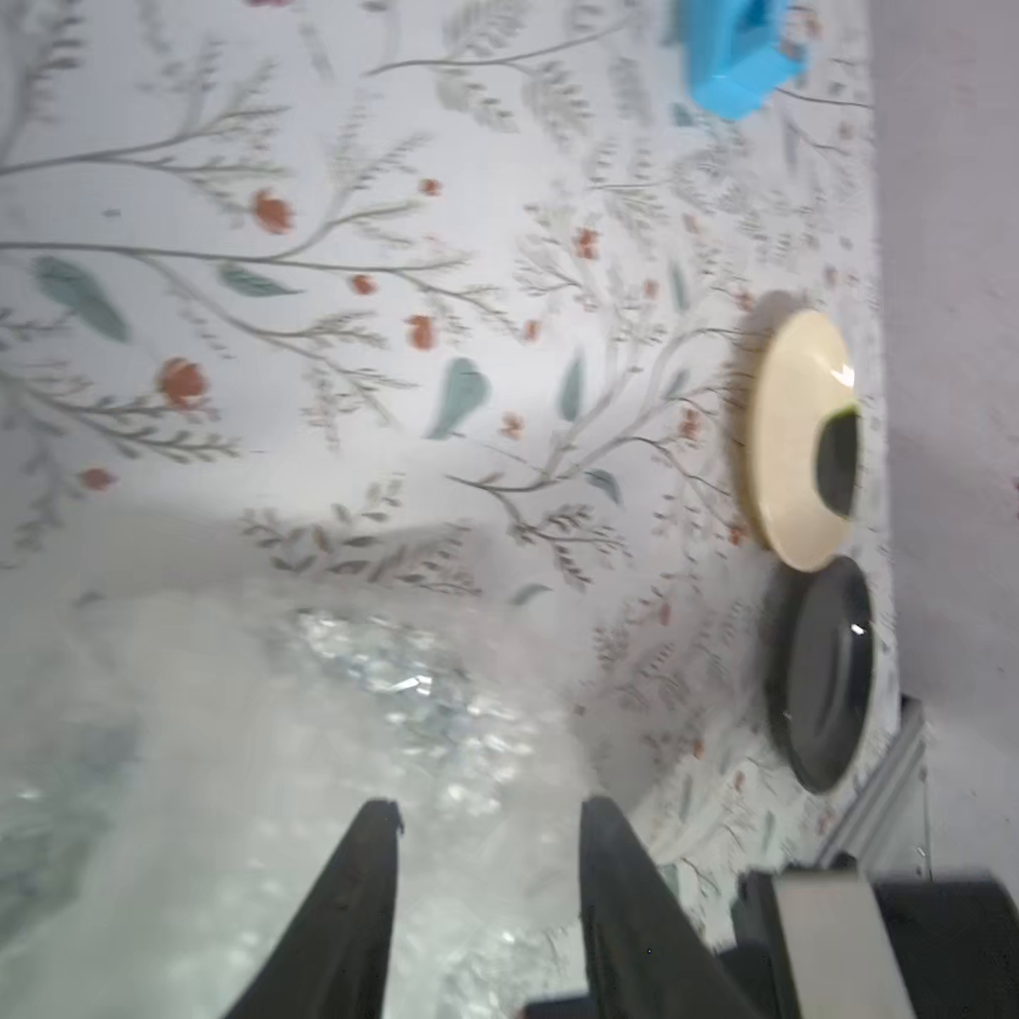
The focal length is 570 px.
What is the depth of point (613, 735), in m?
0.26
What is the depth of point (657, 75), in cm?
25.6
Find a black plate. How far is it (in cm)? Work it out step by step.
Position in the image: (824, 679)
Endpoints: (812, 793), (822, 568)
Apparent size = √((822 − 812)² + (793 − 568)²) = 225 px
True size ≈ 15.1 cm
Distance = focal length × true size / apparent size = 570 × 15.1 / 225 = 38.3 cm
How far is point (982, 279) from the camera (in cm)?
47.4
